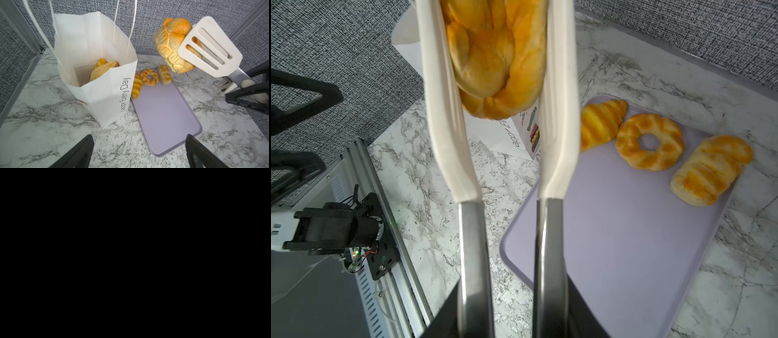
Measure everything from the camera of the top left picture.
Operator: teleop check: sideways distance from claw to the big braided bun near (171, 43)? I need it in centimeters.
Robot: Roughly 5 cm right.
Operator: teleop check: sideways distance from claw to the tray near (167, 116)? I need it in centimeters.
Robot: Roughly 14 cm right.
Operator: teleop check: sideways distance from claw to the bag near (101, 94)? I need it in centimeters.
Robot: Roughly 7 cm left.
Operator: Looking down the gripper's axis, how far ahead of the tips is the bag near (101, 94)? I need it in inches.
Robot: The bag near (101, 94): 4 in.
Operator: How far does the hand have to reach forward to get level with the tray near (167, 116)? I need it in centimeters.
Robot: About 26 cm along the axis.
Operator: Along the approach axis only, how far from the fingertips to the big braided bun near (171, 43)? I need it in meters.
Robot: Roughly 0.09 m.
